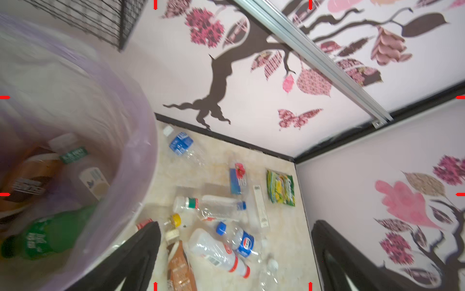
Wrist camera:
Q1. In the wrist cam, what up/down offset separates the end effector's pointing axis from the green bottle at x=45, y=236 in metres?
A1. down: 0.158 metres

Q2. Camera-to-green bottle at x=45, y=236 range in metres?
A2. about 0.257 metres

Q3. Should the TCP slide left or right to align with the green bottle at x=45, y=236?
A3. left

